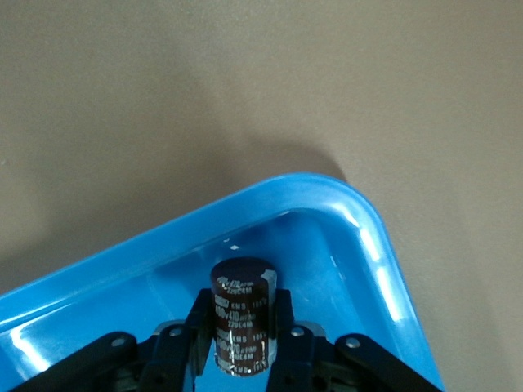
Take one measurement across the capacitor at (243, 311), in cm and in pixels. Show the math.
Actual size ≈ 5.2 cm
Endpoints: (243, 257), (243, 376)
Apparent size = 376 − 257 = 119 px
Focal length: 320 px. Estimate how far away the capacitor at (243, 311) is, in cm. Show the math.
Depth = focal length × actual size / apparent size = 320 × 5.2 / 119 = 14.0 cm
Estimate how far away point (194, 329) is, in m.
0.123
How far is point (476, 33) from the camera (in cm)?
13.3
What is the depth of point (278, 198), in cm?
12.1
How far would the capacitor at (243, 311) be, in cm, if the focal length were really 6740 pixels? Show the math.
Depth = focal length × actual size / apparent size = 6740 × 5.2 / 119 = 294.5 cm
